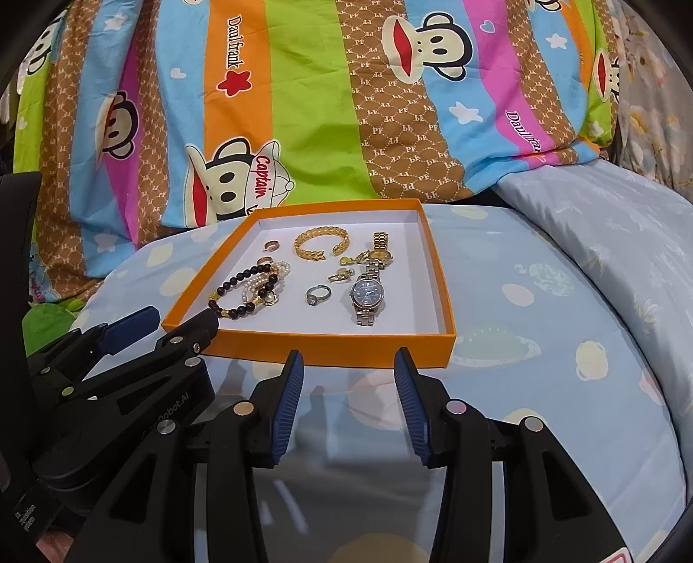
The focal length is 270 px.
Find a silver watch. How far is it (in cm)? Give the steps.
Position in the image: (367, 292)
Edges: (350, 296), (383, 290)
Span in pixels = sqrt((383 - 350)^2 + (296 - 290)^2) = 34 px
True span: about 2.5 cm
Distance = focal length * true span / span in pixels = 270 * 2.5 / 34 = 19.9 cm
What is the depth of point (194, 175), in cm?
40.4
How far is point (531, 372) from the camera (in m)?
0.140
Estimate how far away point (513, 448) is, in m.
0.060
